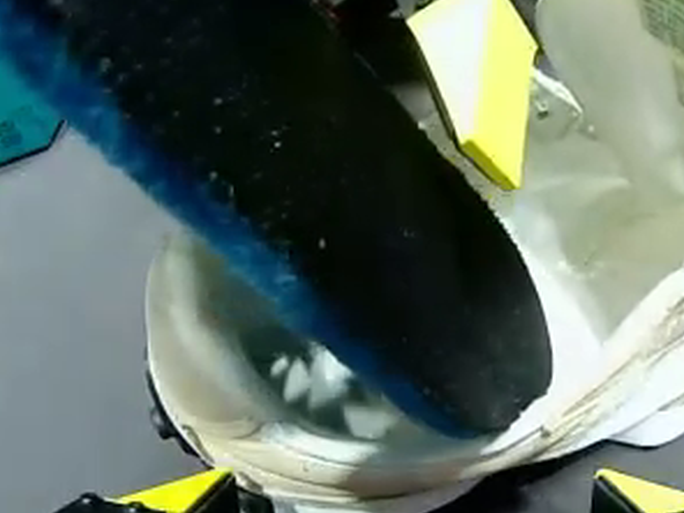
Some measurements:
nearer item, point 79,509 vs point 114,391 - Point 79,509
farther object (point 84,273 | point 121,380) - Point 84,273
Euclidean distance point 119,412 to point 79,509 - 149 mm
sensor-to-point 652,481 distance - 152 mm
point-to-point distance point 84,273–point 652,481 - 301 mm
proximity winner point 675,61 vs point 119,412 - Point 675,61
